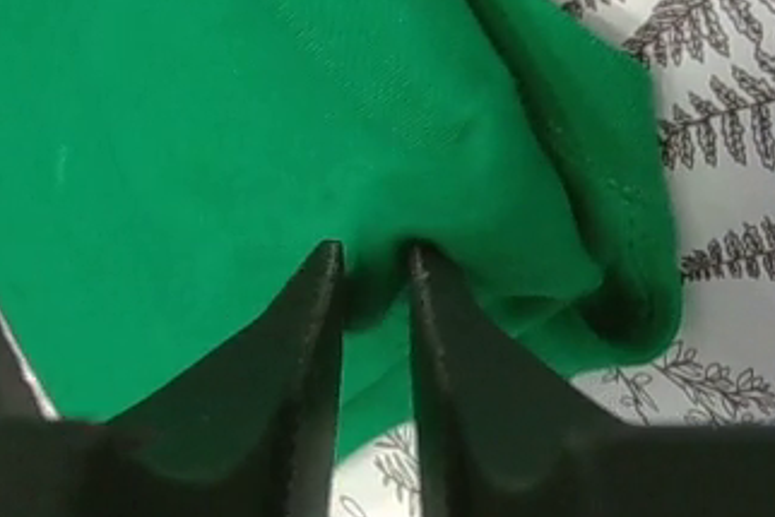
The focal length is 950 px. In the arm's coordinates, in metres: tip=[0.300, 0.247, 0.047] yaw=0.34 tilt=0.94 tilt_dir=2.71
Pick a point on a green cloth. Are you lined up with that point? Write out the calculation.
Green cloth: pixel (198, 37)
Where the gripper would land if lowered vertically: (395, 251)
Error right in the picture ~ -0.066 m
Error up in the picture ~ 0.026 m
Picture right, in the arm's axes = (cos(yaw), sin(yaw)) = (cos(0.34), sin(0.34)) = (0.943, 0.333)
Picture up, in the arm's axes = (-sin(yaw), cos(yaw)) = (-0.333, 0.943)
Move = error right * picture right + error up * picture up = -0.066 * (0.943, 0.333) + 0.026 * (-0.333, 0.943) = (-0.071, 0.003) m
Goal = tip + move = (0.300, 0.247) + (-0.071, 0.003) = (0.229, 0.250) m
Distance to move = sqrt((-0.071)**2 + 0.003**2) = 0.071 m
Lined up (within 0.02 m)? 0.071 >= 0.02, so no
